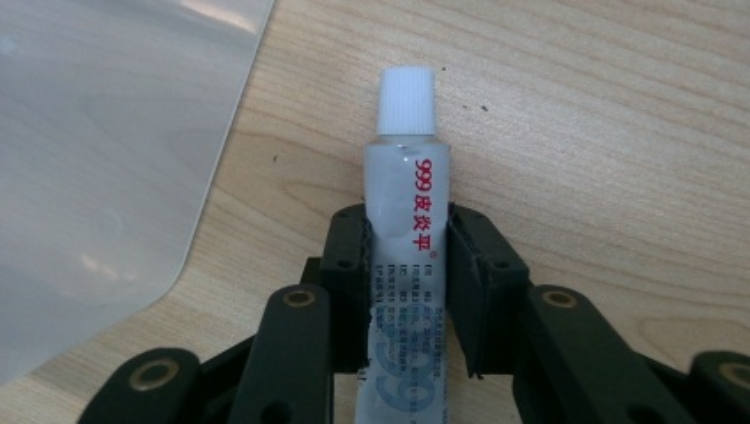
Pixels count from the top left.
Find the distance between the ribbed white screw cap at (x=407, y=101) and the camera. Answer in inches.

3.3 inches

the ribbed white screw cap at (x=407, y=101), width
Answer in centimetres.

1.2 centimetres

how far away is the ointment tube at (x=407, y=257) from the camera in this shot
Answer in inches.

3.3 inches

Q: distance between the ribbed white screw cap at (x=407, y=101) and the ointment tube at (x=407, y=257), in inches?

1.3 inches

